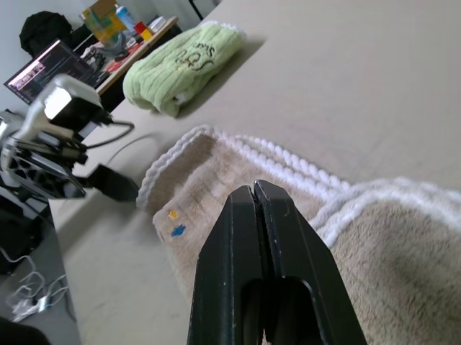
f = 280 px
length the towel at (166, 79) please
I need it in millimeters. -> That's around 164 mm.
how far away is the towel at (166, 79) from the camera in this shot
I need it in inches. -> 14.0 in from the camera.
